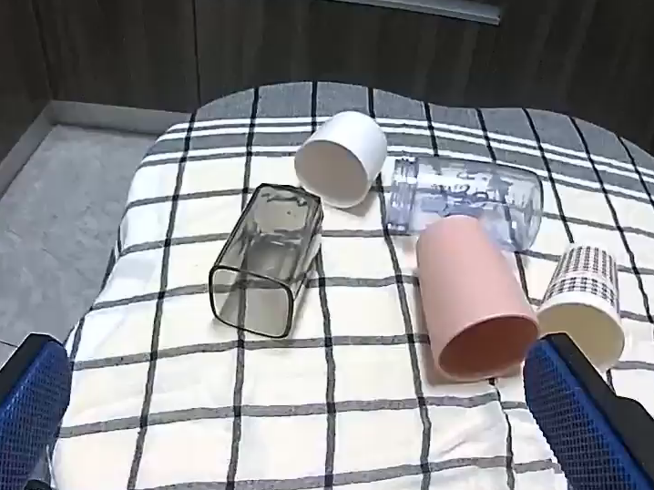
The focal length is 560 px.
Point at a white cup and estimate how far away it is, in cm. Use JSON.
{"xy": [342, 160], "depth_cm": 45.2}
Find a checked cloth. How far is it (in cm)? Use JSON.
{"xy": [304, 474], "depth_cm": 30.4}
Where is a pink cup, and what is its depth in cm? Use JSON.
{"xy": [473, 306], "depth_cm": 33.0}
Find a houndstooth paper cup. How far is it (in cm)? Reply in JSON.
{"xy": [582, 306], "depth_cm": 32.8}
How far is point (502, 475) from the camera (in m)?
0.302
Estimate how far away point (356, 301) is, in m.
0.409
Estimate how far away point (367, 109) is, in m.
0.598
